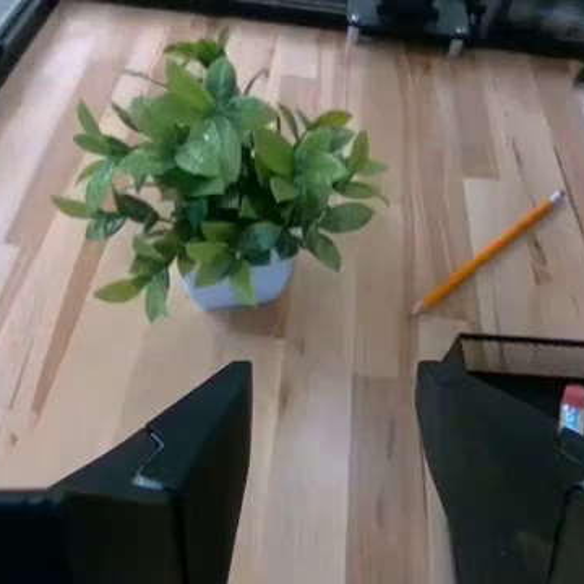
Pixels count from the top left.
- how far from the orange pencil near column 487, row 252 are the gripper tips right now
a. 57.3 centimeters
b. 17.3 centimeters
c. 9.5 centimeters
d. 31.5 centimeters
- d. 31.5 centimeters
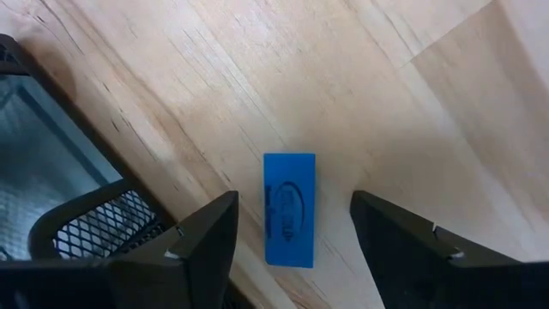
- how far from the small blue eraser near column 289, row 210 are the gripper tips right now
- 0.7 centimeters.
